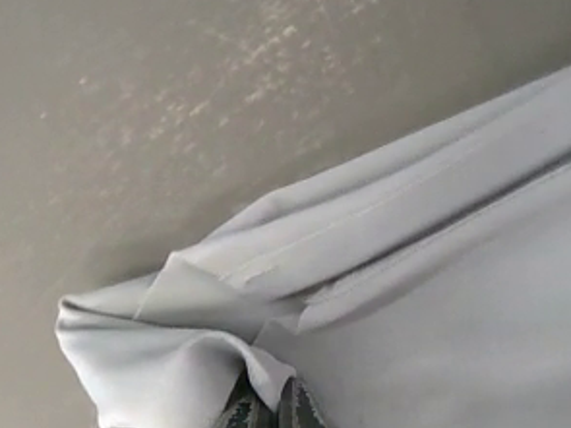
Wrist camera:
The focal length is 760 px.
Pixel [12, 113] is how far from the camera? 161 millimeters
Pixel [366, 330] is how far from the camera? 146 millimeters
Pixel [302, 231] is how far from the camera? 144 millimeters
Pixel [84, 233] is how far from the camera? 164 millimeters
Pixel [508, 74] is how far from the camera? 137 millimeters
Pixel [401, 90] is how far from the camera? 142 millimeters
